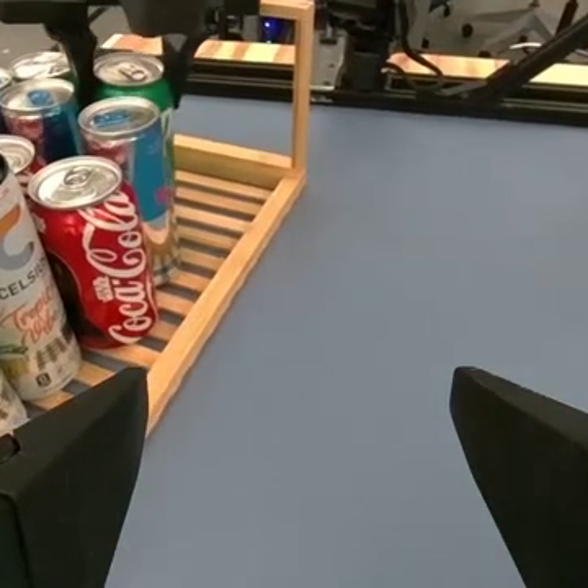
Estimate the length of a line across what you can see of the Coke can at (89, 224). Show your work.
True size ≈ 12.8 cm
Endpoints: (67, 160), (130, 342)
Size in the image = √((130 − 67)² + (342 − 160)²) = 193 px
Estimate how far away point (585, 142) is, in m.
0.56
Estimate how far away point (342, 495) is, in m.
0.30
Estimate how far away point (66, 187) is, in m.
0.31
